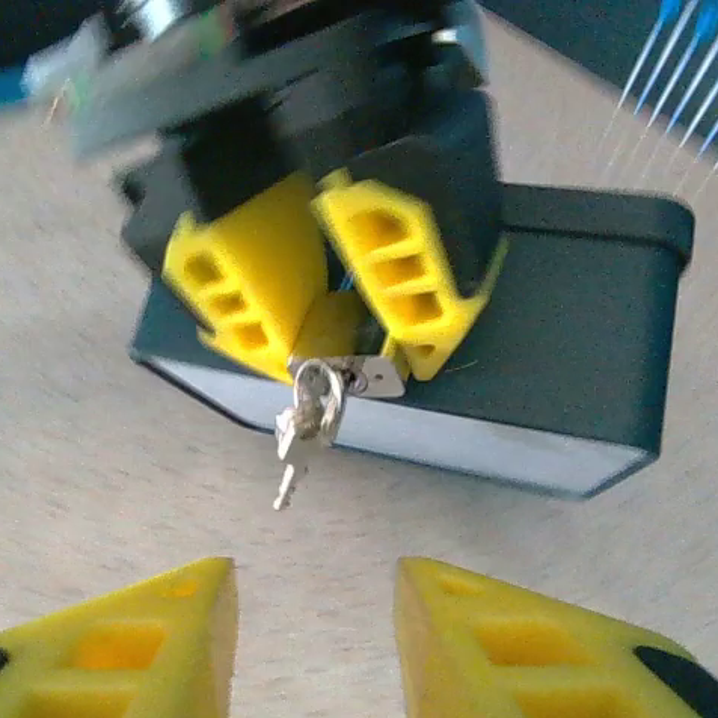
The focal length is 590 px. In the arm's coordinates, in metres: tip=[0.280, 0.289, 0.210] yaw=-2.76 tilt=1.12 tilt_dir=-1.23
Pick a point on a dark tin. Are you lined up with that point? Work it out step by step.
Dark tin: pixel (578, 349)
Going straight down, the gripper lands: below the picture
Error right in the picture ≈ 0.074 m
Error up in the picture ≈ 0.072 m
Picture right, in the arm's axes = (cos(yaw), sin(yaw)) = (cos(-2.76), sin(-2.76)) = (-0.928, -0.372)
Picture up, in the arm's axes = (-sin(yaw), cos(yaw)) = (0.372, -0.928)
Move = error right × picture right + error up × picture up = 0.074 × (-0.928, -0.372) + 0.072 × (0.372, -0.928) = (-0.042, -0.094) m
Goal = tip + move = (0.280, 0.289) + (-0.042, -0.094) = (0.238, 0.195) m
Distance to move = √((-0.042)² + (-0.094)²) = 0.103 m
Lined up (within 0.02 m)? 0.103 ≥ 0.02, so no
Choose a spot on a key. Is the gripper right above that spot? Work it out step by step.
Key: pixel (306, 405)
Going straight down, the gripper lands: below the picture
Error right in the picture ≈ 0.000 m
Error up in the picture ≈ 0.055 m
Picture right, in the arm's axes = (cos(yaw), sin(yaw)) = (cos(-2.76), sin(-2.76)) = (-0.928, -0.372)
Picture up, in the arm's axes = (-sin(yaw), cos(yaw)) = (0.372, -0.928)
Move = error right × picture right + error up × picture up = 0.000 × (-0.928, -0.372) + 0.055 × (0.372, -0.928) = (0.020, -0.051) m
Goal = tip + move = (0.280, 0.289) + (0.020, -0.051) = (0.300, 0.238) m
Distance to move = √(0.020² + (-0.051)²) = 0.055 m
Lined up (within 0.02 m)? 0.055 ≥ 0.02, so no
